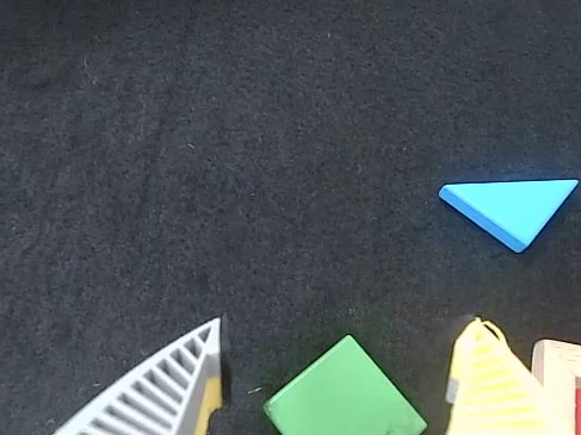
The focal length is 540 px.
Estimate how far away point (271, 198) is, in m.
0.197
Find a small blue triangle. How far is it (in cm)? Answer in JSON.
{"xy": [512, 205], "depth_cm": 18.7}
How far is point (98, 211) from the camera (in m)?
0.197
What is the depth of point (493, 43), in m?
0.221
